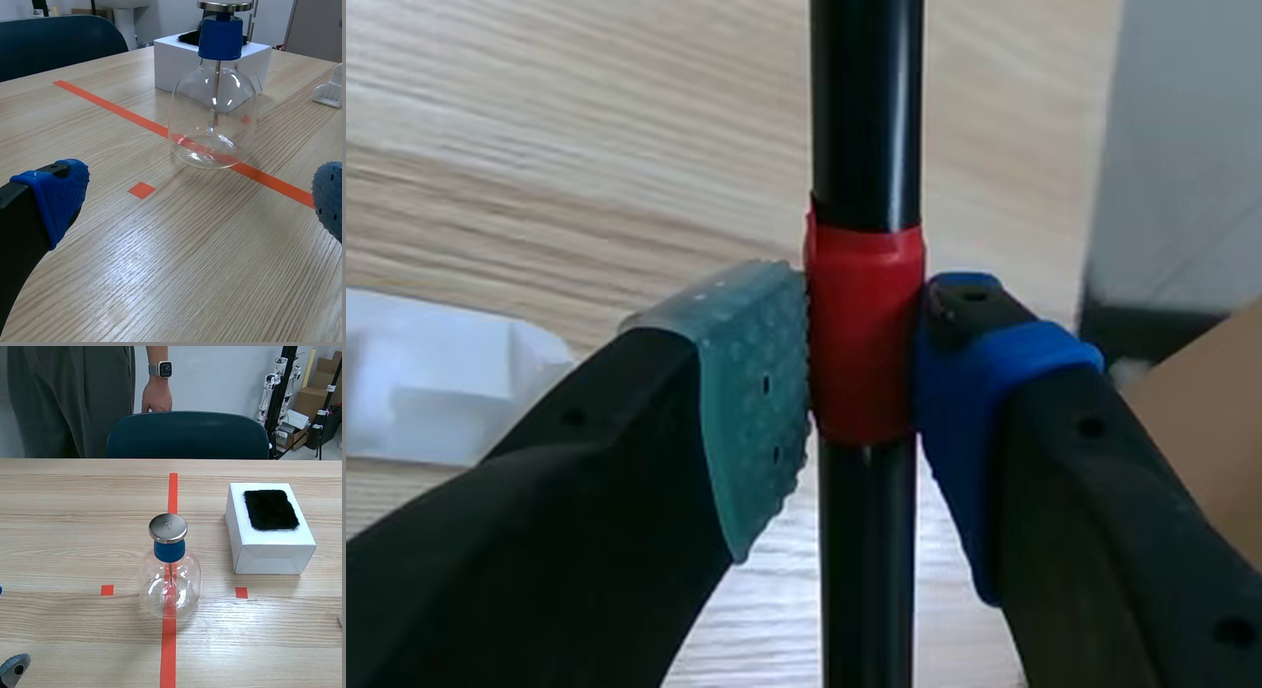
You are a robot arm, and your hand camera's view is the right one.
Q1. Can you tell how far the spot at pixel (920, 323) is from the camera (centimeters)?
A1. Close to 11.6 cm.

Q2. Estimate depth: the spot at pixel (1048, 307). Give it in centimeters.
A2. It's about 39.4 cm away.

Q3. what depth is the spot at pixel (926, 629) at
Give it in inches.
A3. About 14.7 in from the camera.

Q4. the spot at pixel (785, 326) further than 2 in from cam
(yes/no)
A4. Yes

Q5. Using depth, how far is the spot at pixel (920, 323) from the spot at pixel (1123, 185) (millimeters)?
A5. Estimated: 1290 mm.

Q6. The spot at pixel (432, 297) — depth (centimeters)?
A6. 28.5 cm or so.

